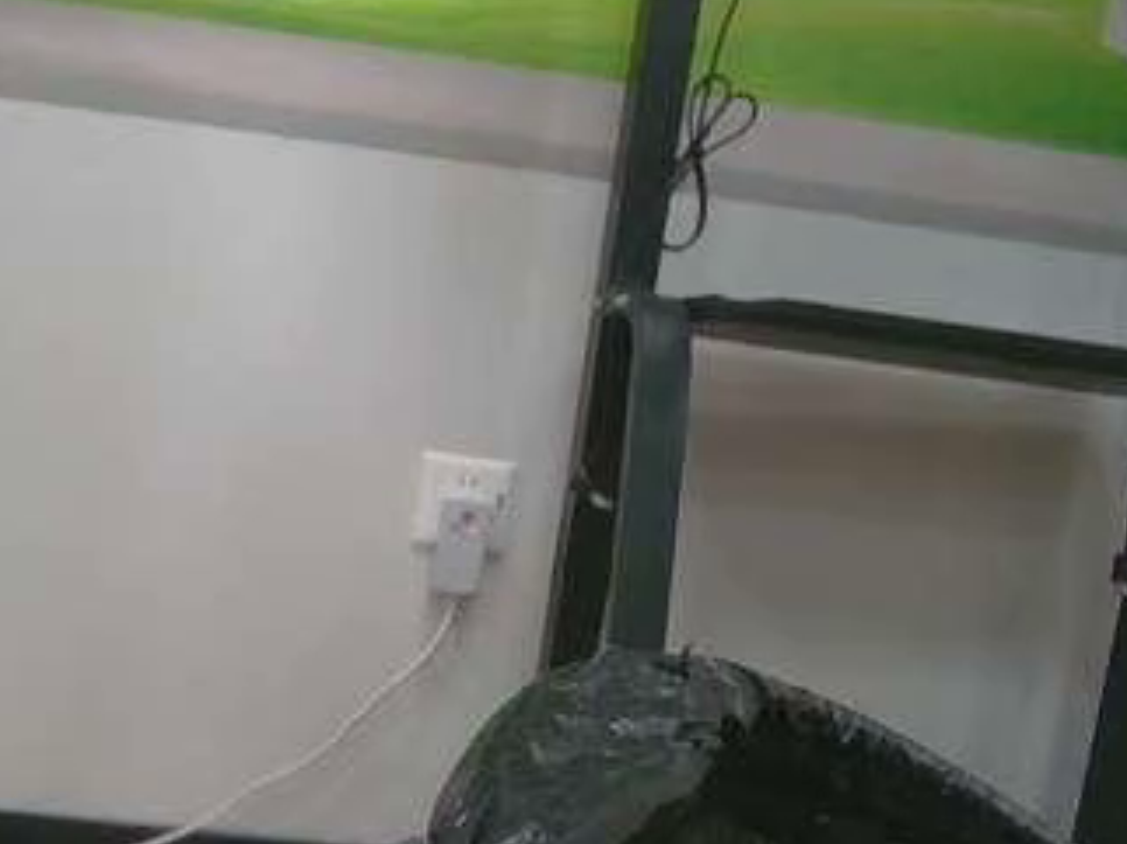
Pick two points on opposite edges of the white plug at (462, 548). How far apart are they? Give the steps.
Actual span ≈ 8.8 cm
Opposite edges: (454, 597), (471, 500)
Span in the image = √((471 - 454)² + (597 - 500)²) = 98 px
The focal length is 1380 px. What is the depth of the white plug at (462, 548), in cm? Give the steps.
Depth = focal length × actual span / span in the image = 1380 × 8.8 / 98 = 123.9 cm
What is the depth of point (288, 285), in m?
1.218
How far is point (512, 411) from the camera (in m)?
1.250
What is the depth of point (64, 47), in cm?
117.2
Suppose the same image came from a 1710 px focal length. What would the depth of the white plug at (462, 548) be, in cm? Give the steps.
Depth = focal length × actual span / span in the image = 1710 × 8.8 / 98 = 153.6 cm
